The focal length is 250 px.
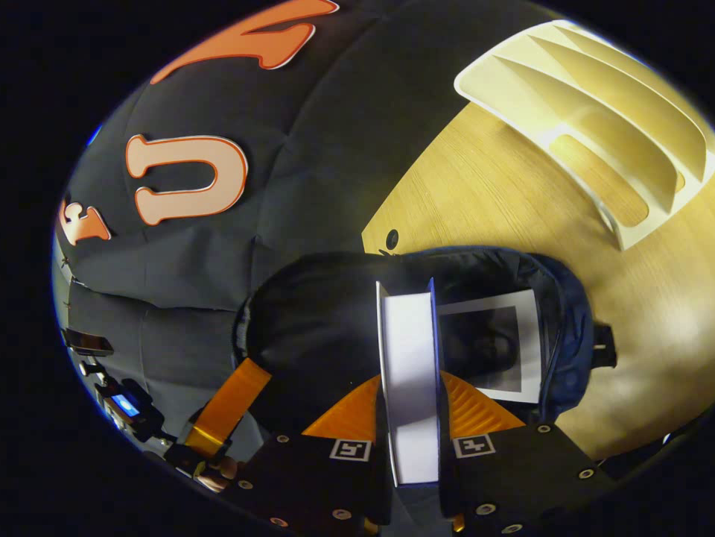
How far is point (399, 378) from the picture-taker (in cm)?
12.3

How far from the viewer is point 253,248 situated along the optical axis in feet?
1.990

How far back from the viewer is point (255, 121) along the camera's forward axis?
0.324 meters

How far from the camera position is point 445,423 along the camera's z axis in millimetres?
79

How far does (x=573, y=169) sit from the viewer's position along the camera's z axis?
20.2 cm

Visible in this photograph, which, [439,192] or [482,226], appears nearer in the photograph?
[482,226]

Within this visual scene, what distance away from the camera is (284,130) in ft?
1.197

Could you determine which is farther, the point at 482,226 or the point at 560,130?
the point at 482,226

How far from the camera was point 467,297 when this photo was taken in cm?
32.2

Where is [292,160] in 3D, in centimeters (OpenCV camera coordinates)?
(-14.7, -25.4, 44.7)

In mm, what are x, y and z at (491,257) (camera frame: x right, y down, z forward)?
(177, -17, 281)

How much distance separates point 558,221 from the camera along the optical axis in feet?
0.797

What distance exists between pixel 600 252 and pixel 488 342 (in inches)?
8.49

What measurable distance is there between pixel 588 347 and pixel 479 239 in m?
0.270

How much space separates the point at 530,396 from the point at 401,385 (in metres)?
0.242

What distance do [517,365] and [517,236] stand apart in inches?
8.60

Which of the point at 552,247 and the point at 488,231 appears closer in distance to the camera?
the point at 552,247

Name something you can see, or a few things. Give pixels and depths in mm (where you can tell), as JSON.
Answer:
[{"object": "white-bordered dark cover", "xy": [493, 343], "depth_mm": 275}, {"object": "book", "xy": [409, 373], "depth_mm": 123}, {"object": "worktop", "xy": [668, 298]}]
